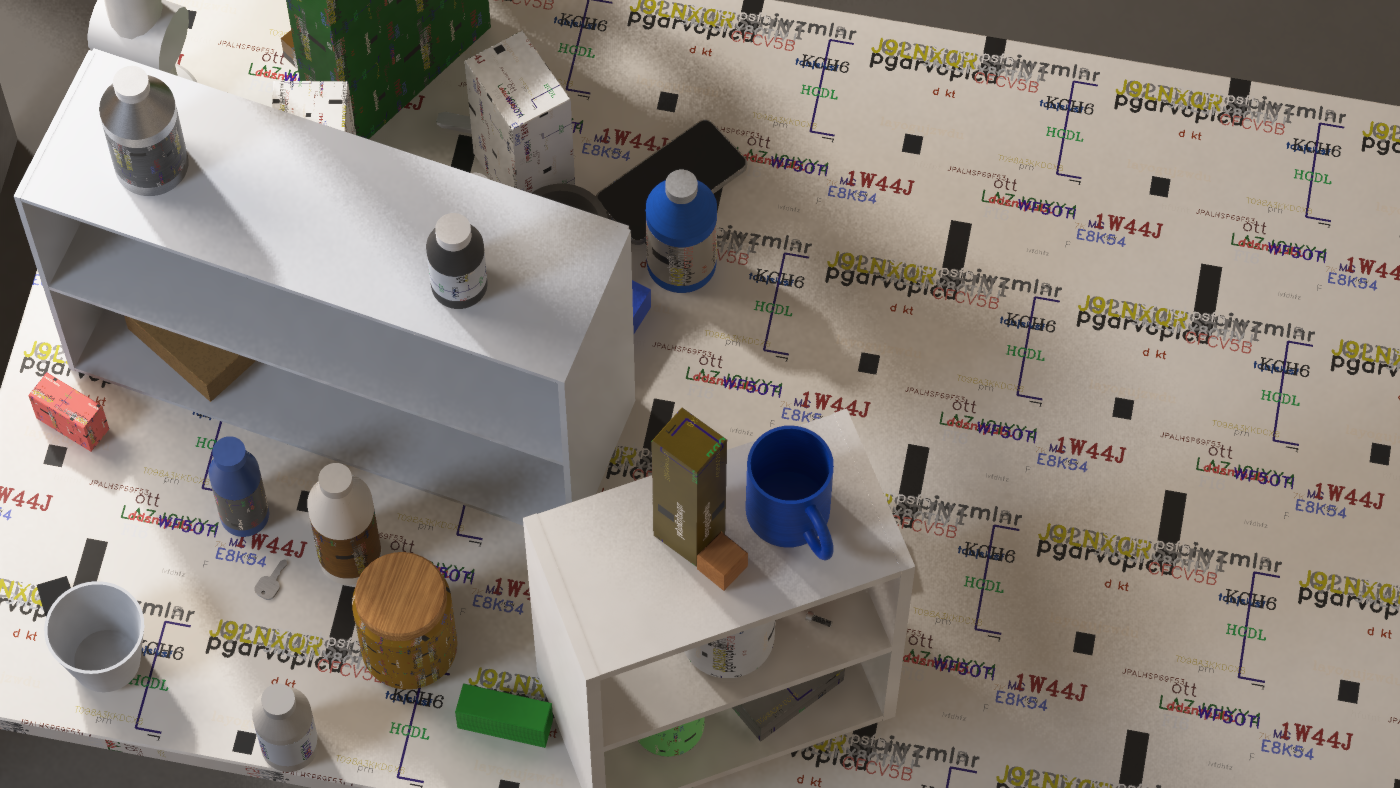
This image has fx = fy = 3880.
- Next: the spot at pixel column 100, row 757 or the cup @ column 96, row 634, which is closer to the camera? Reply in plain English.
- Going with the cup @ column 96, row 634.
- What is the Euclidean distance between the block @ column 722, row 561 and the spot at pixel column 1193, row 67 in feet? Reply in plain English.
- roughly 5.1 ft
- Is distance camera to the bottle @ column 681, row 233 smaller than 30 ft?
- Yes.
- Q: distance between the bottle @ column 681, row 233 and the cup @ column 96, row 634 in feet? Reply in plain English.
- My estimate is 2.2 ft.
- Report the point-to-point distance between the spot at pixel column 818, row 586 and the box @ column 69, row 411. [feet] Reply in plain English.
- It comes to 2.7 ft.
- Roughly how far is the spot at pixel column 1027, row 749 from the spot at pixel column 100, row 757 in the actual scene in feet? Reply in plain English.
- I get 3.7 ft.
- Is the gap between the camera and the block @ column 722, row 561 smaller than 20 ft?
- Yes.
